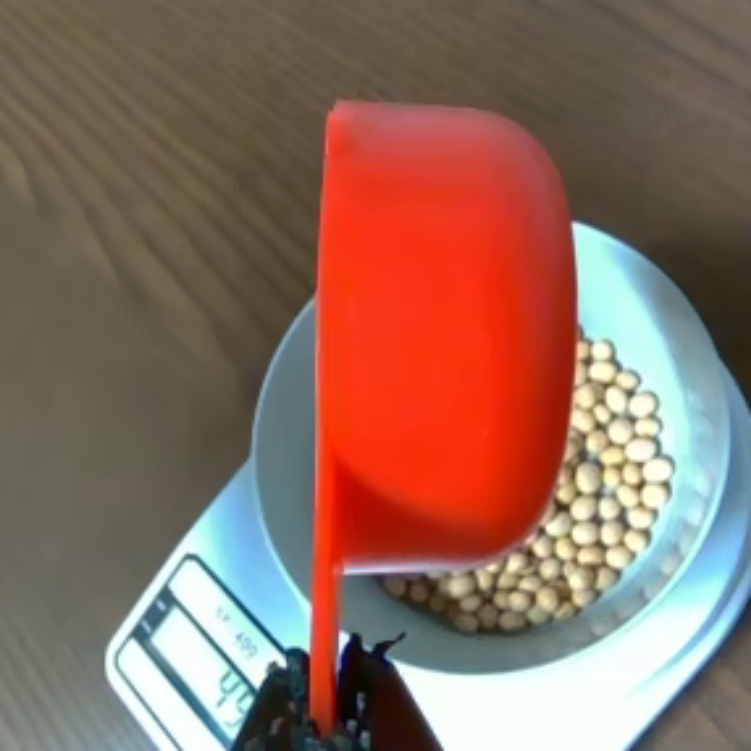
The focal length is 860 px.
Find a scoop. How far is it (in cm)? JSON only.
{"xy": [447, 282], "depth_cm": 9.1}
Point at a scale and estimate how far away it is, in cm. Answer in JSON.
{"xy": [563, 712], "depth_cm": 24.2}
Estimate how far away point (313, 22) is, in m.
0.374
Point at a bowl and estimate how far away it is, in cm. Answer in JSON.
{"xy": [634, 305], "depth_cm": 21.2}
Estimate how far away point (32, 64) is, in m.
0.446
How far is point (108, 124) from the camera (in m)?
0.411
